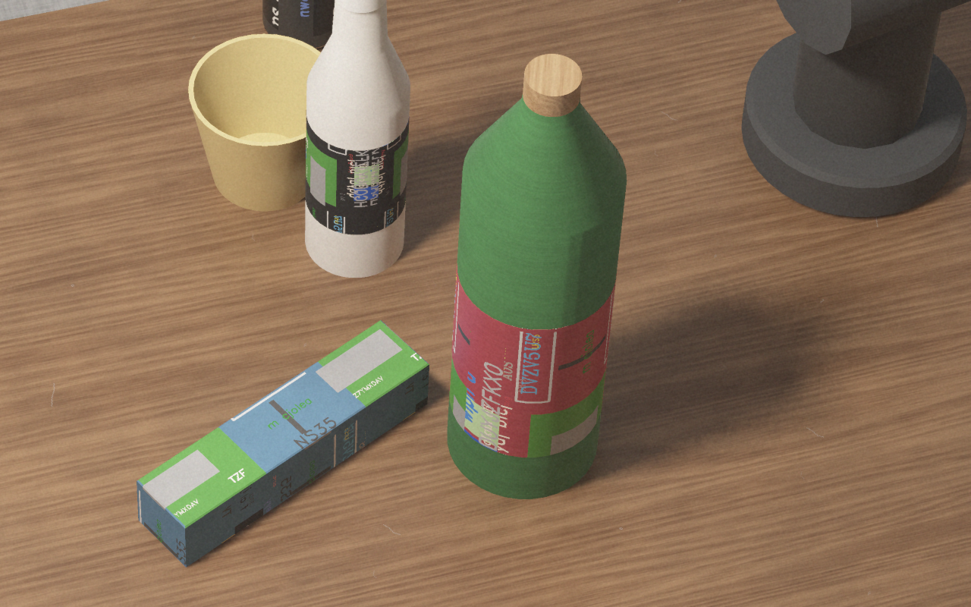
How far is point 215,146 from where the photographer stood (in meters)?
2.256

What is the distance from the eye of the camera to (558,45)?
2400 mm

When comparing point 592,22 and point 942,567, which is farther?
point 592,22

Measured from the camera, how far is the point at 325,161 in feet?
7.213

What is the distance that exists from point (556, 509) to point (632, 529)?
0.045 metres

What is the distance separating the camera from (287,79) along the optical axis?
2307 mm

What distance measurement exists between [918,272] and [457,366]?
331 mm

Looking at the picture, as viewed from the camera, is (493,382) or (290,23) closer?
(493,382)

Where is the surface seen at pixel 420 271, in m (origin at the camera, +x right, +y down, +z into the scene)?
(-0.039, -0.019, 2.277)

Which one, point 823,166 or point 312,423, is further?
point 823,166

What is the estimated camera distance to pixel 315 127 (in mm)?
2186

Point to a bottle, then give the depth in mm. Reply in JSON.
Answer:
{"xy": [535, 290], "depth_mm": 2026}

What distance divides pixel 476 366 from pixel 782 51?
37.4 centimetres

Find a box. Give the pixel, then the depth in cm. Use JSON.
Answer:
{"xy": [282, 443], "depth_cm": 214.1}

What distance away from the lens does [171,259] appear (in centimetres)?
227.4

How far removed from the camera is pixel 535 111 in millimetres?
1963

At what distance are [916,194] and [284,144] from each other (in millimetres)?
391

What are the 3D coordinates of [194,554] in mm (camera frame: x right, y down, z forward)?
(-164, 141, 2128)

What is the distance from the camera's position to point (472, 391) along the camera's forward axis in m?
2.116
